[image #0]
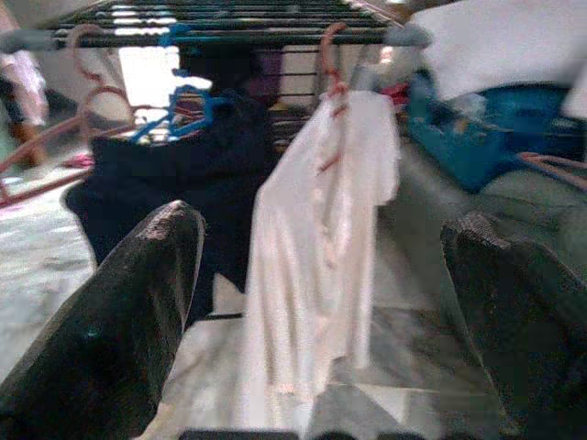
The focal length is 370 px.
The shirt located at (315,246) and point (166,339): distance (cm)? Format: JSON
{"answer_cm": 40.8}

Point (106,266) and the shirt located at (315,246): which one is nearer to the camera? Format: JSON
{"answer": "point (106,266)"}

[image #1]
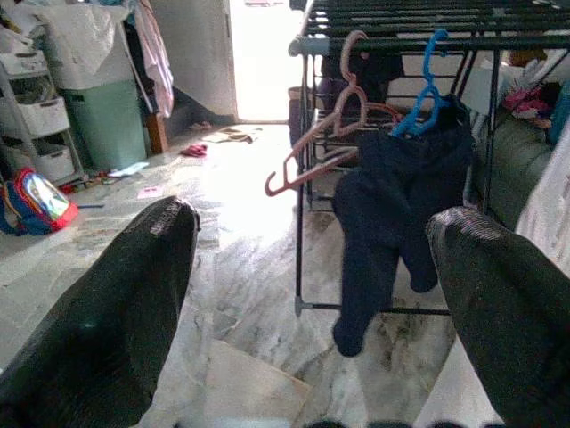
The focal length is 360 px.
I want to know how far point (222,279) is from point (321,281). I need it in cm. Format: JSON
{"answer_cm": 35.5}

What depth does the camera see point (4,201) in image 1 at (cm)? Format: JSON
{"answer_cm": 153.3}

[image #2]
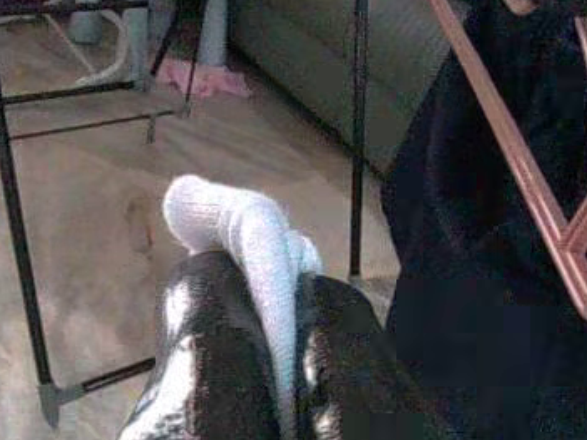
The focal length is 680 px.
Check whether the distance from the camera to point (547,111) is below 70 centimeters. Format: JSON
{"answer": true}

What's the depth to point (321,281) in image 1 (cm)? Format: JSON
{"answer_cm": 127.5}

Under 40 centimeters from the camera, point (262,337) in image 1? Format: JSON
{"answer": false}

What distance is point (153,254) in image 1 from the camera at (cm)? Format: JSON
{"answer_cm": 7.1}

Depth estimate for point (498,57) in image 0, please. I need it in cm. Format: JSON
{"answer_cm": 87.0}

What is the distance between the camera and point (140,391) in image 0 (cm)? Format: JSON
{"answer_cm": 6.8}

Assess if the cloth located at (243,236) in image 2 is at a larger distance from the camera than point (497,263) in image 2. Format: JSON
{"answer": false}

